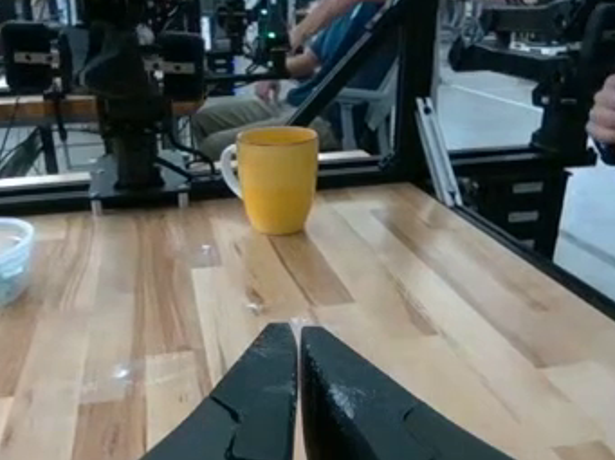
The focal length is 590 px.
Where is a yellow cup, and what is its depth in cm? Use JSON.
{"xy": [275, 150], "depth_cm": 58.8}
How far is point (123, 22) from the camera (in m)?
0.550
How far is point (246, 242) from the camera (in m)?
0.617
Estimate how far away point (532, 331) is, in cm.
44.1
